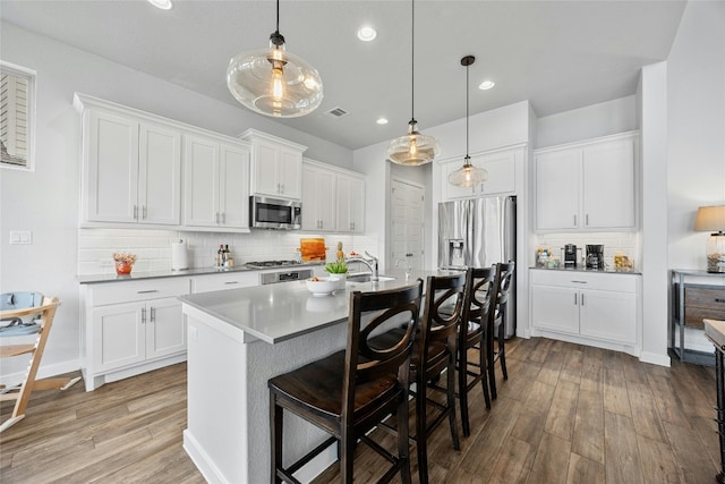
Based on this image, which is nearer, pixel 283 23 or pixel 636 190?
pixel 283 23

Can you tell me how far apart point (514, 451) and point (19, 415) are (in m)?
3.27

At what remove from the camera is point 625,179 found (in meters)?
3.49

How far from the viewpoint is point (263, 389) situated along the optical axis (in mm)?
1317

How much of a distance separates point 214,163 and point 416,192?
4.08m

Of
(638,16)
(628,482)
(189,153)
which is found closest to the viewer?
(628,482)

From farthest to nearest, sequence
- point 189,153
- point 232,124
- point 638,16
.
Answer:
point 232,124, point 189,153, point 638,16

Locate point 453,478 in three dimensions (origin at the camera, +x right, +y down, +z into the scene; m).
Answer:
(0.48, 1.24, 1.53)

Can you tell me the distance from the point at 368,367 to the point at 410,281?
1.32 meters

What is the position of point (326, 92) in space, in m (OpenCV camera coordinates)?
(-0.44, -1.86, 3.63)

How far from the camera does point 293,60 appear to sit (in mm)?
1553

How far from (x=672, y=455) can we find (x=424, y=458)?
153 centimetres

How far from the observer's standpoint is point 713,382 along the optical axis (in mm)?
2568

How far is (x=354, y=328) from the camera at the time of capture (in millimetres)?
1016

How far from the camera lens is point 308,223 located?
4.63 metres

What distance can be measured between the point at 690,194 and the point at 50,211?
659 cm

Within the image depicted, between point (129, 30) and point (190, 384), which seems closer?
point (190, 384)

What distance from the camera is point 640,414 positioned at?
2.10 metres

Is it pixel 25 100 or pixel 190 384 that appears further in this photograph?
pixel 25 100

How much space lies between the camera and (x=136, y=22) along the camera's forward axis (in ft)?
8.14

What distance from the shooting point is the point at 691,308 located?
2988 millimetres

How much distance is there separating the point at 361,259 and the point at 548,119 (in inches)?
156

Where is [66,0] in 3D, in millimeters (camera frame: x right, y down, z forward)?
(-2296, -1870, 2264)
